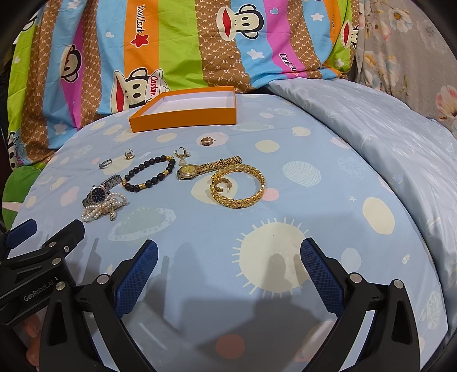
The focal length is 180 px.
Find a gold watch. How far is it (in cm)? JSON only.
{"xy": [189, 171], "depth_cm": 19.8}
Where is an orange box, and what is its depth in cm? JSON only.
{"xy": [200, 100], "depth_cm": 42.1}
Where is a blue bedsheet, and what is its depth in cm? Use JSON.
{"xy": [230, 297], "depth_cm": 10.9}
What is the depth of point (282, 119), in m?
0.32
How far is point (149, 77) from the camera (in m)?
0.47
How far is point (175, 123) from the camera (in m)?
0.29
